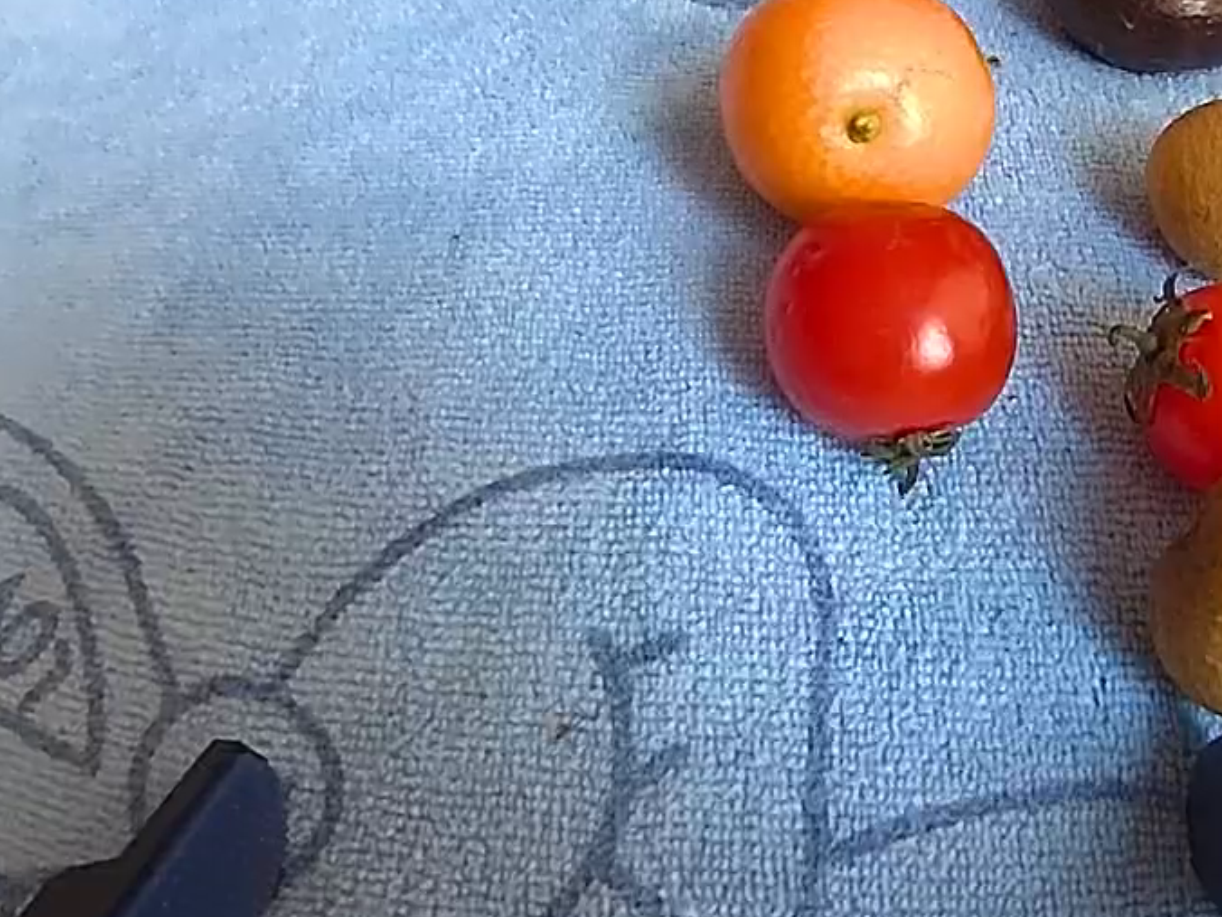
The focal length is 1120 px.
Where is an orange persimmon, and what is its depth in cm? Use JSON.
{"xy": [857, 96], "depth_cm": 12.9}
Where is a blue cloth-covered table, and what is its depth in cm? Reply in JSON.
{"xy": [201, 248], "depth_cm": 15.7}
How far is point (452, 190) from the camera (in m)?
0.162
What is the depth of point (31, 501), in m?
0.132
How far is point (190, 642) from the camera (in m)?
0.121
